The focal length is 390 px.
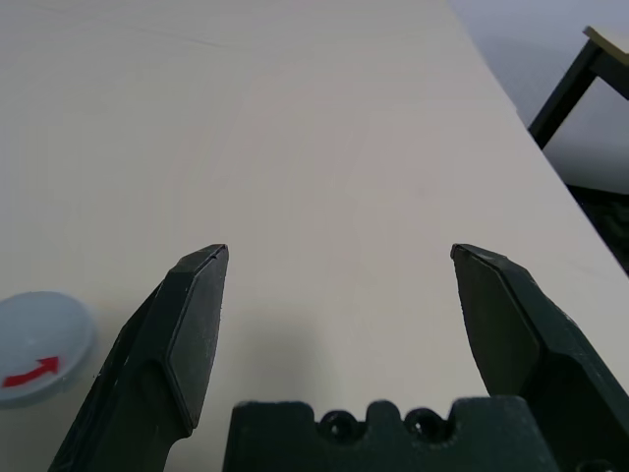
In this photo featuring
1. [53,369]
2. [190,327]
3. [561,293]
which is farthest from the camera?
[561,293]

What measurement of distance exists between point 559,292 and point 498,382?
0.681 ft

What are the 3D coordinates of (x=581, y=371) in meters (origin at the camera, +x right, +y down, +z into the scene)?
(0.052, 0.026, 0.072)

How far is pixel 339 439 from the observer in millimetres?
61

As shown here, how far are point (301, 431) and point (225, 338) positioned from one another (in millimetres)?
139

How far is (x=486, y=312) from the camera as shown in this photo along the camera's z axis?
101mm

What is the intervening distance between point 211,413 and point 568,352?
14.4 centimetres

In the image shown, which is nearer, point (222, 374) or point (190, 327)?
point (190, 327)

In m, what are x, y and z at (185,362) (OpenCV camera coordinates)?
(-0.026, 0.028, 0.085)

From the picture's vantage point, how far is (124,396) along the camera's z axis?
6.9 centimetres

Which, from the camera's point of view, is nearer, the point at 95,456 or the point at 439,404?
the point at 95,456

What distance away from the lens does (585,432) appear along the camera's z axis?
0.229 feet

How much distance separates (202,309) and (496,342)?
75mm

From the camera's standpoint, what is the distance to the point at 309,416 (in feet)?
0.202

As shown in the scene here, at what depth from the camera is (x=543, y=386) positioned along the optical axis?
0.079 meters

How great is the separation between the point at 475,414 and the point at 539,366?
2.8 centimetres

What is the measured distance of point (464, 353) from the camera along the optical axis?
21.0 cm

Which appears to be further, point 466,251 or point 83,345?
point 83,345

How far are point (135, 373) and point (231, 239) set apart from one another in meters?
0.165

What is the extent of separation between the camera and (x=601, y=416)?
6.6 centimetres

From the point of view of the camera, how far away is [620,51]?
99.1 cm

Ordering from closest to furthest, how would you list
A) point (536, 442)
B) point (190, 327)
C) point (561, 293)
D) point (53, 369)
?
1. point (536, 442)
2. point (190, 327)
3. point (53, 369)
4. point (561, 293)

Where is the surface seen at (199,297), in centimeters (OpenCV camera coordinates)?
(-2.7, 1.6, 9.9)
